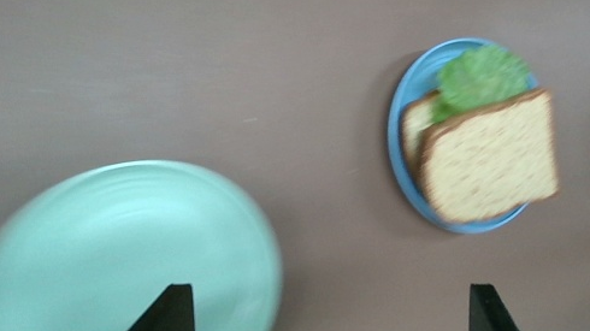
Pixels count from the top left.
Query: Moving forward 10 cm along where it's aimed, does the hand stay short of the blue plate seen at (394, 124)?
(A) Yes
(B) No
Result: (A) Yes
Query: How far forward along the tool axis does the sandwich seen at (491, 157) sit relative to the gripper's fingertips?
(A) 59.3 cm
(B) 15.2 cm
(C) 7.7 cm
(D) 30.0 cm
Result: (D) 30.0 cm
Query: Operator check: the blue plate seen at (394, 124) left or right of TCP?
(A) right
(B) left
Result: (A) right
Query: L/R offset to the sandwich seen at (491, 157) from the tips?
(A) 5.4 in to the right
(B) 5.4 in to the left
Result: (A) 5.4 in to the right
